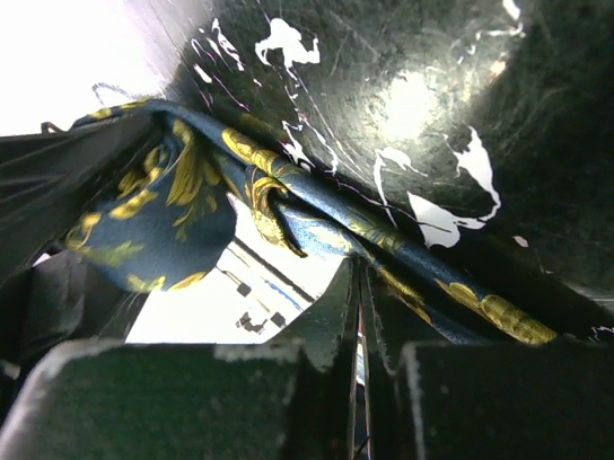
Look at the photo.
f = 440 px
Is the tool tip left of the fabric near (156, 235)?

no

